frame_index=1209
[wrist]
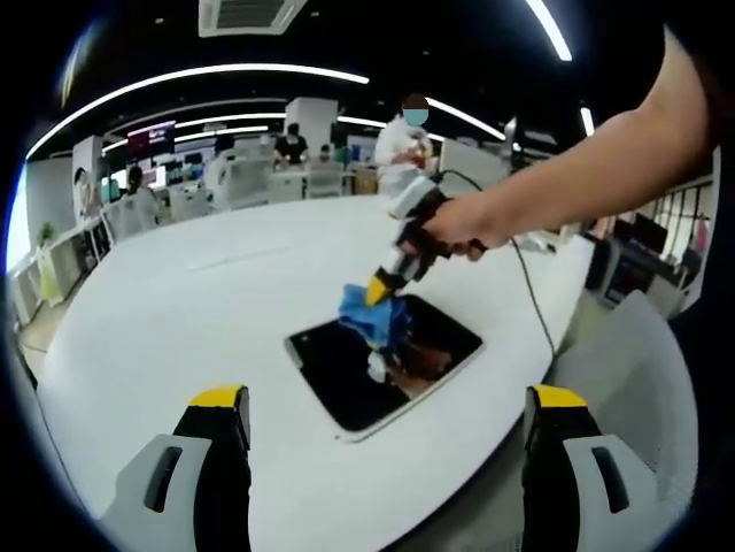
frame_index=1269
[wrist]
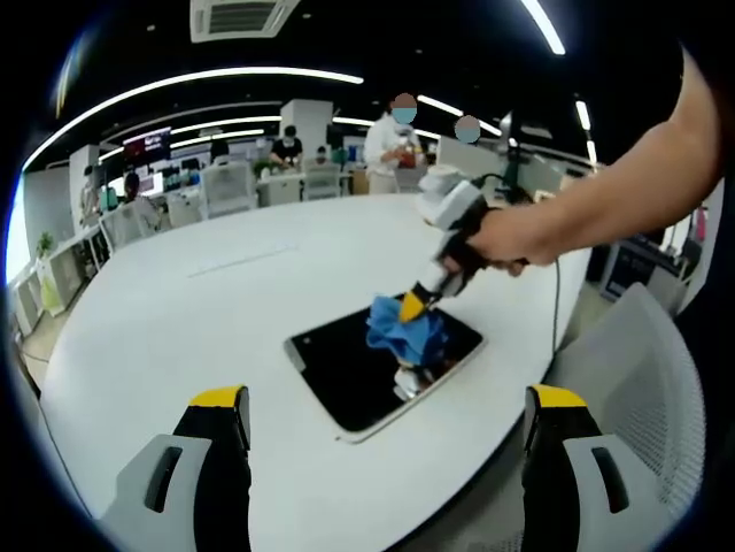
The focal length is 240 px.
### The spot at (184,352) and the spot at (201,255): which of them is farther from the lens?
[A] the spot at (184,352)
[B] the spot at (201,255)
B

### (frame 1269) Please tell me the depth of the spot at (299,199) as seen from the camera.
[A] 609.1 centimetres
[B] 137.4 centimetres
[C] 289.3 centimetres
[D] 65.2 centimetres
C

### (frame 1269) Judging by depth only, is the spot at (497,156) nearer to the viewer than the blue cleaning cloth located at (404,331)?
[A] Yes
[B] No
B

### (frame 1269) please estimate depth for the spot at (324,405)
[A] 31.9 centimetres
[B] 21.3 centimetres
B

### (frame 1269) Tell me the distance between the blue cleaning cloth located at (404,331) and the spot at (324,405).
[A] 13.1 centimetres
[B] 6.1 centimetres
A

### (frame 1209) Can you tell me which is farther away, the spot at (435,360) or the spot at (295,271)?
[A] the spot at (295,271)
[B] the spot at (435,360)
A

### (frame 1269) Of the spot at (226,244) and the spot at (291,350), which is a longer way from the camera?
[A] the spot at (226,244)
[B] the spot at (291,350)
A

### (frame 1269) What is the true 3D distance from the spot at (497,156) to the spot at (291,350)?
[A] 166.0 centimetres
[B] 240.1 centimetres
A

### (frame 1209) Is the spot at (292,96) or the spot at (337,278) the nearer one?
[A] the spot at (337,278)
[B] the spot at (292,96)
A

